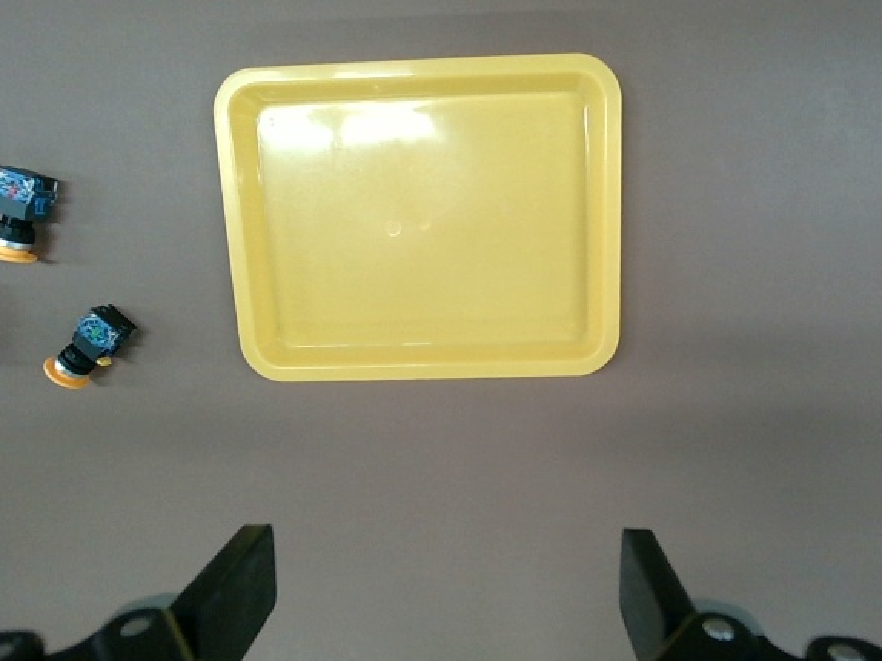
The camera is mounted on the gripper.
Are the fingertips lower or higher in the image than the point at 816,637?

higher

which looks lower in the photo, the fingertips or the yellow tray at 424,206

the fingertips

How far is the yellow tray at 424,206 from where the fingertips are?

398mm

